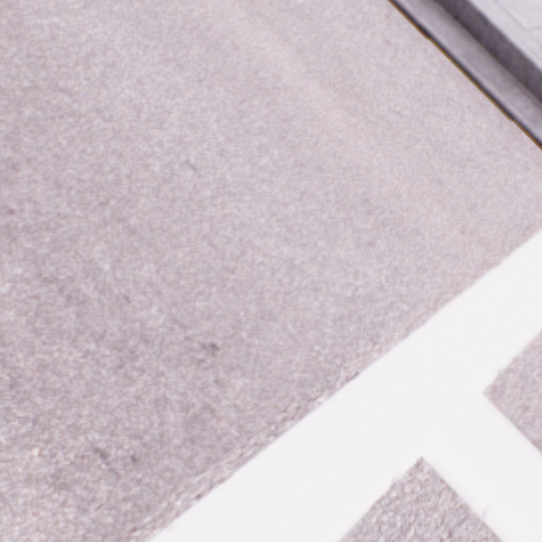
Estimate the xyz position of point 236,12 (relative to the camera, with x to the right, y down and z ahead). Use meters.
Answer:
(-0.16, -1.53, 4.32)

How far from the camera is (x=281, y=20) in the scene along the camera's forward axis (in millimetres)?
4464

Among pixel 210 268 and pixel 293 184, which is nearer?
pixel 210 268

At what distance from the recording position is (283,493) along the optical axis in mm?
2328

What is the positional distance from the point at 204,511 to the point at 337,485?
0.53 meters

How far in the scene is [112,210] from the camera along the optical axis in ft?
9.74

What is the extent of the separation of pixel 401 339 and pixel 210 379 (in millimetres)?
985

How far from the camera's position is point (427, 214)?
373cm

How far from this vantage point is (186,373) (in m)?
2.55

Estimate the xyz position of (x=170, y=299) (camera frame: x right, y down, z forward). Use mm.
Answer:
(-390, 140, 2753)

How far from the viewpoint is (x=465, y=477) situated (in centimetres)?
261

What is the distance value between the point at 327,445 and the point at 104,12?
2.63 m

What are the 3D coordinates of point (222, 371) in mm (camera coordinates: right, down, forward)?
(-181, 417, 2601)

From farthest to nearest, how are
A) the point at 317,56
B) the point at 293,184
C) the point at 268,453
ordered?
1. the point at 317,56
2. the point at 293,184
3. the point at 268,453

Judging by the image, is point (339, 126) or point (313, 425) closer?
point (313, 425)

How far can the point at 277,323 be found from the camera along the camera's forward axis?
2.85m

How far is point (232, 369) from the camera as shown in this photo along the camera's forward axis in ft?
8.60

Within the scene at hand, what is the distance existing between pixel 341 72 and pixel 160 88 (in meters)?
1.30

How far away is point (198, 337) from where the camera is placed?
105 inches

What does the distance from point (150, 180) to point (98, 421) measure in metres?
1.25

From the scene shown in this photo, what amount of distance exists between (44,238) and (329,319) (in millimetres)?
1201

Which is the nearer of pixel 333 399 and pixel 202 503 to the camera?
pixel 202 503

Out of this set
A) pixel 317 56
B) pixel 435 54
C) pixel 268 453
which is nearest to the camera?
pixel 268 453
